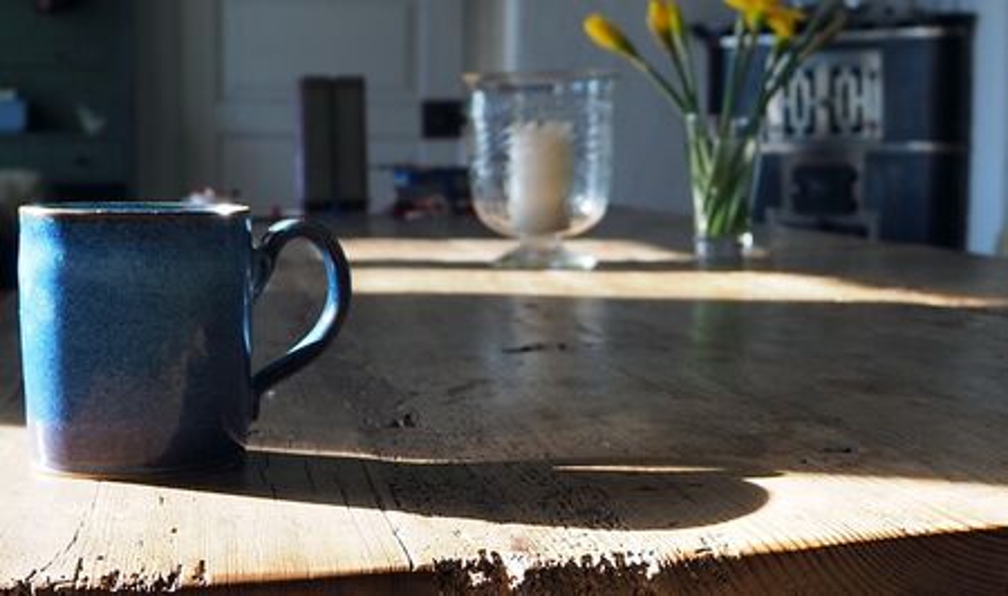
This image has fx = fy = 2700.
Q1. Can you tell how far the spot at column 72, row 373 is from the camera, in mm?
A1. 1643 mm.

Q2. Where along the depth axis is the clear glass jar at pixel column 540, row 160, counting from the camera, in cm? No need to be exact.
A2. 301 cm.

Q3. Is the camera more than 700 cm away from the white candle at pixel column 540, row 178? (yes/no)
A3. No.

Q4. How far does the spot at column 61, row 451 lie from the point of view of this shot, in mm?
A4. 1656 mm.

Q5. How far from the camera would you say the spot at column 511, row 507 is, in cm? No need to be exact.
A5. 160 cm.

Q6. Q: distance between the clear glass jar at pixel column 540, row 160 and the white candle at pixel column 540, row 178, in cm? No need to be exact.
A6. 2 cm.

